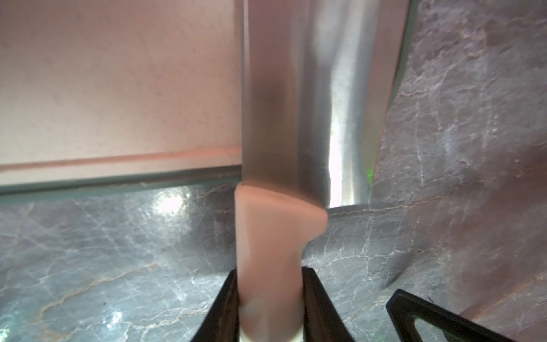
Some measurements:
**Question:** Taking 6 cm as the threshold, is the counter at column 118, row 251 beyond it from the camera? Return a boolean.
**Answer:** True

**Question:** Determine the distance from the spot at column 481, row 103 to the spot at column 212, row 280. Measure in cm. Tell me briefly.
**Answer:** Somewhere around 15.5 cm.

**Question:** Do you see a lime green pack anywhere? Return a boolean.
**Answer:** False

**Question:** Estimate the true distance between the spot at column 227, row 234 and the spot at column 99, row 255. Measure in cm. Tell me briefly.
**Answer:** Just about 5.6 cm.

